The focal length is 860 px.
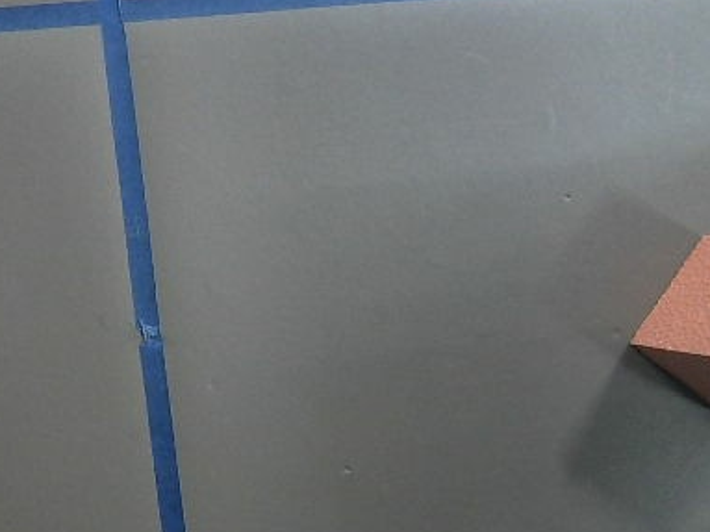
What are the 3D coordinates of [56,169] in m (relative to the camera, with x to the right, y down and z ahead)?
(-0.123, -0.040, 0.348)

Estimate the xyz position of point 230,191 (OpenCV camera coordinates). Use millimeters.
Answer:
(-53, -31, 363)

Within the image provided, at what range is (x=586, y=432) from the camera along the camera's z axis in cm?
39.6

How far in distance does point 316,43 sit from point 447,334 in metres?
0.138

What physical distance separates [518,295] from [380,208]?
0.073 m

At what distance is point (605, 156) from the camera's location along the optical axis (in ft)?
1.315

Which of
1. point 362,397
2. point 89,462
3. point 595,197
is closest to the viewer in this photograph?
point 89,462

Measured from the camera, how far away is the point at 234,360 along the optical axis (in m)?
0.362

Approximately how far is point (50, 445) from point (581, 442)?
9.16 inches

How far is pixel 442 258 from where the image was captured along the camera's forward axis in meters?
0.383

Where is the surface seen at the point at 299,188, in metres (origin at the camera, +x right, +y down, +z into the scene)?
(-0.024, -0.033, 0.370)

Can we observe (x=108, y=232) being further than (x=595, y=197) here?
No

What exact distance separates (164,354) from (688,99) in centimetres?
26.1

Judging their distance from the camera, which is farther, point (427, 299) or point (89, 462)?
point (427, 299)

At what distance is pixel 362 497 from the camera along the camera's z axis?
373 mm

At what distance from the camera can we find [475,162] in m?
0.388

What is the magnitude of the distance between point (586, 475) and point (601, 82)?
17.6cm

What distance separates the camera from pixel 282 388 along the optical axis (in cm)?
36.6

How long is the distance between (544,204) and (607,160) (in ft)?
0.117

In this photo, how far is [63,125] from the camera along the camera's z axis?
34.9 cm

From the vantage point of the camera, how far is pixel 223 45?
364 millimetres

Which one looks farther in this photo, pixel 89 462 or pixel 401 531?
pixel 401 531

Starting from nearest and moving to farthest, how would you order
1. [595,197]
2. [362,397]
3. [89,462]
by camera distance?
[89,462], [362,397], [595,197]
